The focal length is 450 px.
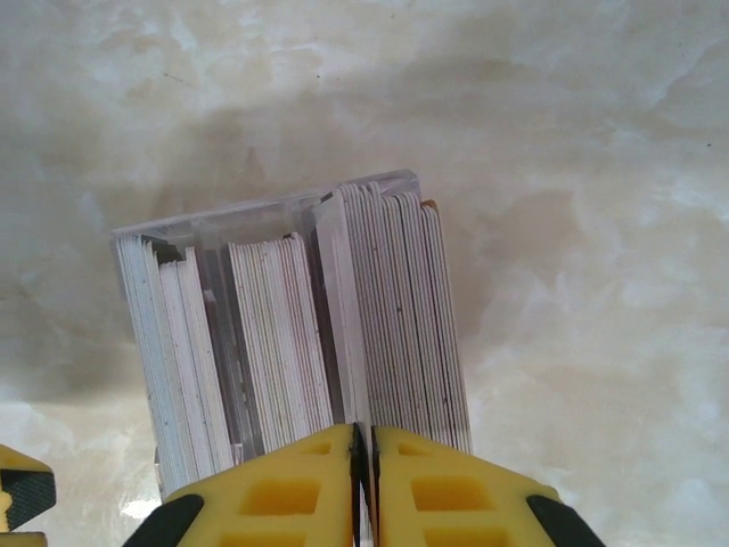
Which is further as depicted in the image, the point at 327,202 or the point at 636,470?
the point at 636,470

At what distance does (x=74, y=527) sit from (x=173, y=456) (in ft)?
0.43

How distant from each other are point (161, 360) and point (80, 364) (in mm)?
102

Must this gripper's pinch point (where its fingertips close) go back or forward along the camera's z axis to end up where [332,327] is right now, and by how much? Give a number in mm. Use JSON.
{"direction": "forward", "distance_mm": 23}

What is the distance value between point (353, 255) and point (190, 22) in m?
0.14

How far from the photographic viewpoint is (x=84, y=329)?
0.20 metres

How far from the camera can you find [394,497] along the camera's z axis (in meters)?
0.06

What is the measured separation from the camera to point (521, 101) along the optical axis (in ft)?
0.55

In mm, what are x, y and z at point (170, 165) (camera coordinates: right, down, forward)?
(-81, -47, 186)

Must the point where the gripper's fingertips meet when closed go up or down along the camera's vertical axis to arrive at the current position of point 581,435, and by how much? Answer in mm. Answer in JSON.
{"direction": "down", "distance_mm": 27}

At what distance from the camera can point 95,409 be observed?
0.20 metres

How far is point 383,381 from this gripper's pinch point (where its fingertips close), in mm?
17

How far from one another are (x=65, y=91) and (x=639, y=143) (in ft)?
0.76

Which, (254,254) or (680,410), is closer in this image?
(254,254)

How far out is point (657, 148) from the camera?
0.16m

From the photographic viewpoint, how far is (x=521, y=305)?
174 mm

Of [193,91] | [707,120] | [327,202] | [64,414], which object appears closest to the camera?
[327,202]

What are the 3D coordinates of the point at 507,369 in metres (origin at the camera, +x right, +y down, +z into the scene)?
(0.056, 0.036, 0.177)

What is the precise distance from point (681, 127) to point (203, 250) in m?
0.17

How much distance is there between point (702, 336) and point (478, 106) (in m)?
0.12

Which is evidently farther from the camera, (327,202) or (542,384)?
(542,384)

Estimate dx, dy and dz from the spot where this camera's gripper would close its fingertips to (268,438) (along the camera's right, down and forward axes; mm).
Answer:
(-26, 7, 25)

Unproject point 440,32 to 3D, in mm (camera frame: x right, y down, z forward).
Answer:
(28, -93, 167)

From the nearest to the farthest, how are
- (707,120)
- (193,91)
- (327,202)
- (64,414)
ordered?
(327,202)
(707,120)
(193,91)
(64,414)

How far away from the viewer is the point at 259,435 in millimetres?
122

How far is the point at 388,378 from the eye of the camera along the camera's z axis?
106 mm

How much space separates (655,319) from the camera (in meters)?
0.17
